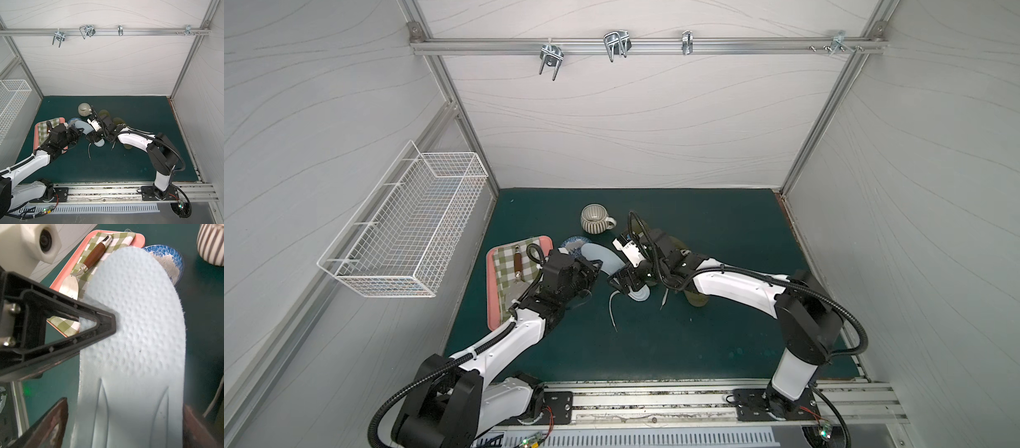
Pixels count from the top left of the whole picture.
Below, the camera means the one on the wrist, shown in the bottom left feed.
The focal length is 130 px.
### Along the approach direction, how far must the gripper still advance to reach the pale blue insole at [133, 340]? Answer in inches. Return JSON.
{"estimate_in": 0.8}

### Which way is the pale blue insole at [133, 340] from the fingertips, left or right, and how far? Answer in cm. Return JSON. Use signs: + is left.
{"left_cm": -1.1}

